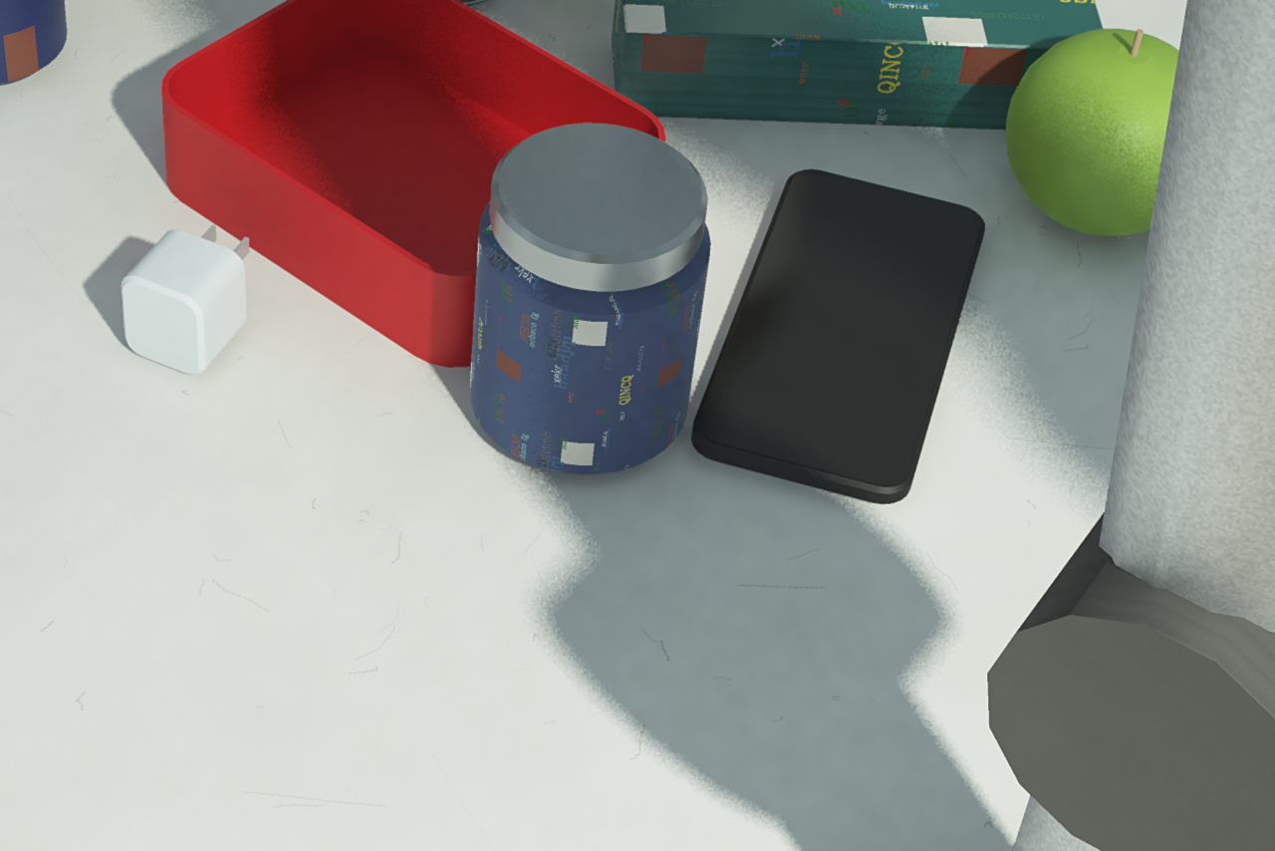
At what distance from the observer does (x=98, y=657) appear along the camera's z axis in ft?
2.50

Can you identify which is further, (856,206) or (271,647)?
(856,206)

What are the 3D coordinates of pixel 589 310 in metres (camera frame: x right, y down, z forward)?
(-0.015, -0.035, 0.775)

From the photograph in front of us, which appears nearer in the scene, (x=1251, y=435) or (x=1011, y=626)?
(x=1251, y=435)

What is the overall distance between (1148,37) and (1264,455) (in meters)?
0.45

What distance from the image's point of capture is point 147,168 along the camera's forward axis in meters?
0.92

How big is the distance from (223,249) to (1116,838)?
0.40 meters

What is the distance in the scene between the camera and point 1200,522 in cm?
51.1

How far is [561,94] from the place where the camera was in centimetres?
92.7

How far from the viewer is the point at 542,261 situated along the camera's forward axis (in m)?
0.77

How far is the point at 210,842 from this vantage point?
2.354 feet

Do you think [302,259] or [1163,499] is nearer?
[1163,499]

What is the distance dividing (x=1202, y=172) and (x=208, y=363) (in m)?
0.45

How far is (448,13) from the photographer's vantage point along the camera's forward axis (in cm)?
94.5

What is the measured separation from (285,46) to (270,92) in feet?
0.06

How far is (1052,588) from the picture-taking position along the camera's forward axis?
0.55 meters

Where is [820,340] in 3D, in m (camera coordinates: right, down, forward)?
(0.063, -0.029, 0.876)
